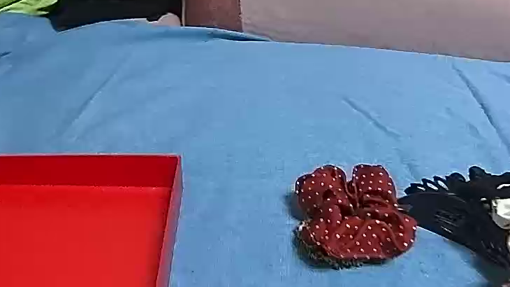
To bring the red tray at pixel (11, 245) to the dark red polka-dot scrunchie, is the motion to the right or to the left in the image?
right
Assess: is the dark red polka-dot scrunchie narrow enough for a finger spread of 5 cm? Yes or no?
no
